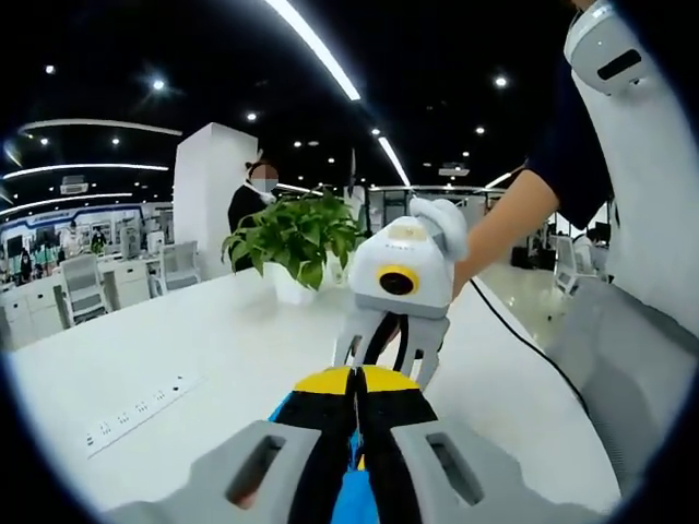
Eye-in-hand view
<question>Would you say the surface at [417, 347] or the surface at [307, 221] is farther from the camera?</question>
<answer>the surface at [307, 221]</answer>
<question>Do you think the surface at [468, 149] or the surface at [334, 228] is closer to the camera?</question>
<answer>the surface at [334, 228]</answer>
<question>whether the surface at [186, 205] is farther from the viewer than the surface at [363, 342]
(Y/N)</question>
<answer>Y</answer>
